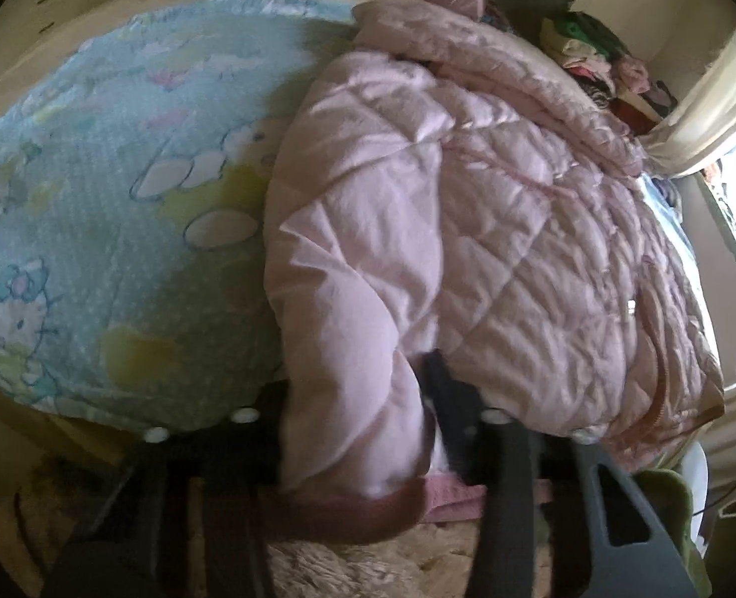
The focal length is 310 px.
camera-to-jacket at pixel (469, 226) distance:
136 millimeters
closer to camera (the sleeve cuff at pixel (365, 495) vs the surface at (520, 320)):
The sleeve cuff at pixel (365, 495)
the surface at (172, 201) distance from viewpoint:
126 millimeters
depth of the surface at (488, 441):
68 millimeters
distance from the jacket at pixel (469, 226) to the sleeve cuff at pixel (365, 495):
119 millimeters
